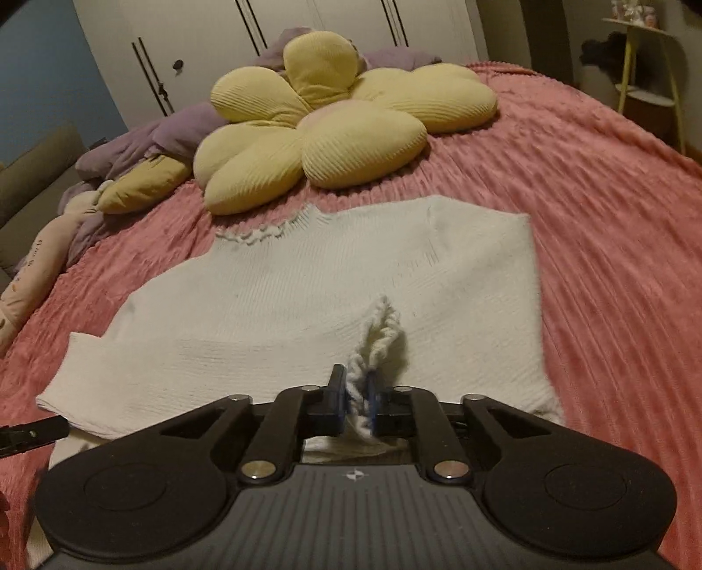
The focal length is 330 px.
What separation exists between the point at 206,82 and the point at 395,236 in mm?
2143

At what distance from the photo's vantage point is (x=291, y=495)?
0.05m

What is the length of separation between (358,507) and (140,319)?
0.33 m

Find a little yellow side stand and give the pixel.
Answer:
[649, 65]

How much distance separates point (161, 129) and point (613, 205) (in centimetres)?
89.8

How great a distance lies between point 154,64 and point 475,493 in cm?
253.1

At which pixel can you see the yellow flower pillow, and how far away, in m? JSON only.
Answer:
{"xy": [334, 126], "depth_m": 0.351}

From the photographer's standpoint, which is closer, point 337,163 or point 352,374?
point 352,374

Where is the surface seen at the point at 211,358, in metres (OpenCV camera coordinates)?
(-0.101, 0.044, 0.213)

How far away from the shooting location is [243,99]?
0.49 m

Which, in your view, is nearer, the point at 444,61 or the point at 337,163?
the point at 337,163

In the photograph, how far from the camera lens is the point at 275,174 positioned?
14.47 inches

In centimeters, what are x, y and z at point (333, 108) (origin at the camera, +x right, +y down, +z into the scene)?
(-3.8, -32.5, 49.6)

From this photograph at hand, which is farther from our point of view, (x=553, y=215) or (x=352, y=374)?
(x=553, y=215)

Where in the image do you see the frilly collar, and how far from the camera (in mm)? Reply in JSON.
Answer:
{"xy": [258, 230], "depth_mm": 335}

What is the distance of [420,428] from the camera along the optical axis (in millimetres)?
73

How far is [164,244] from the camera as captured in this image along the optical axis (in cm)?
44.4

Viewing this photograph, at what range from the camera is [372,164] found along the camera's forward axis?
1.052 feet

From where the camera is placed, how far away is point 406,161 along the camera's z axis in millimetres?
327

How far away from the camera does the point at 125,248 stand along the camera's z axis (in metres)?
0.52
